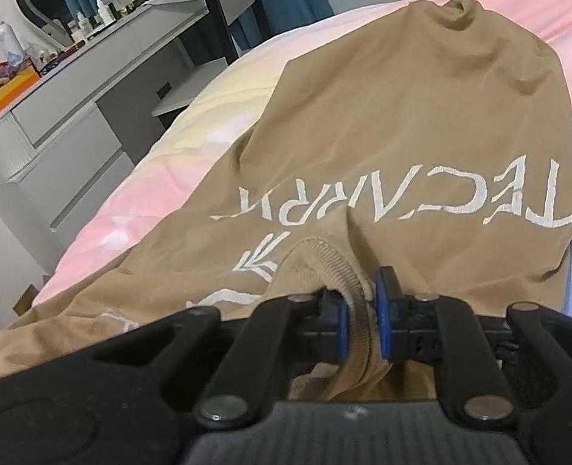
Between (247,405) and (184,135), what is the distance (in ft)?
1.726

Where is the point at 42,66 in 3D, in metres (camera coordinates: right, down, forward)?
(-0.745, -0.457, 1.145)

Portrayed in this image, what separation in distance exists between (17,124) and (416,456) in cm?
121.4

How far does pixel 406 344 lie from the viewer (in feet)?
0.310

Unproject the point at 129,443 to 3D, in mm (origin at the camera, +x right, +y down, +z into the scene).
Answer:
(-21, 28, 53)

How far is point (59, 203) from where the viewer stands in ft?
3.622

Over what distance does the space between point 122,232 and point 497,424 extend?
0.451 m

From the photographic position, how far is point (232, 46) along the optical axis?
128.4 centimetres

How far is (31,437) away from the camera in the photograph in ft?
0.166

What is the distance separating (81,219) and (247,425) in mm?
1240

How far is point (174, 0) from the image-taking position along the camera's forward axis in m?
1.395

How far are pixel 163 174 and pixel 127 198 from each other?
0.187ft

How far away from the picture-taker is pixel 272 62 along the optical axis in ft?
1.871

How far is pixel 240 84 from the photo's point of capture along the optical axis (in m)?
0.575

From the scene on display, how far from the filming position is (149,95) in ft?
5.818

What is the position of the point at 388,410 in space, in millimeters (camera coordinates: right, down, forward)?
(13, 25, 59)

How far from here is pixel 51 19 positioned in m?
1.333

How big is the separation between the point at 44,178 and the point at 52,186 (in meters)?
0.031
